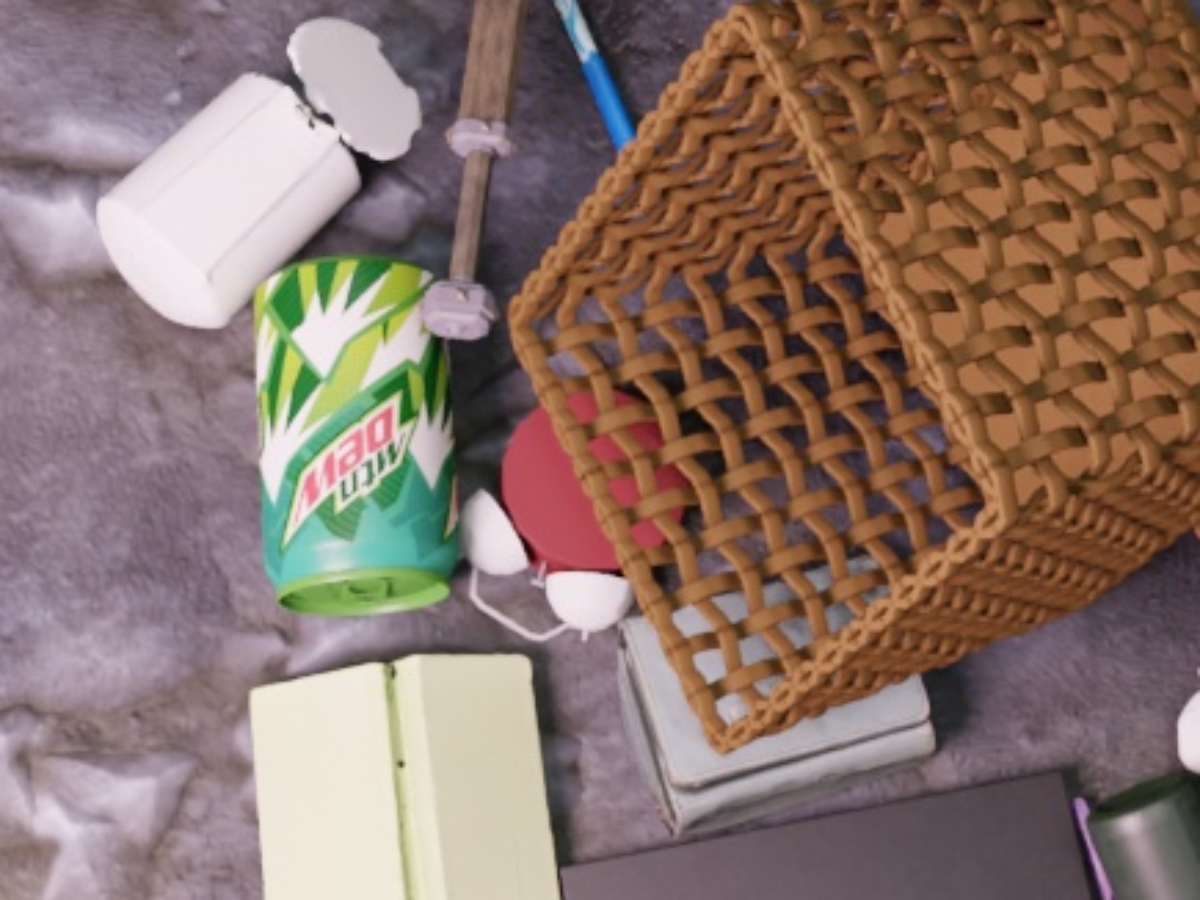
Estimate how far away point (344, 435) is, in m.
1.065
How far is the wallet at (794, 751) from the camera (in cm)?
113.0
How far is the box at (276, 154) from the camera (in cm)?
113.7
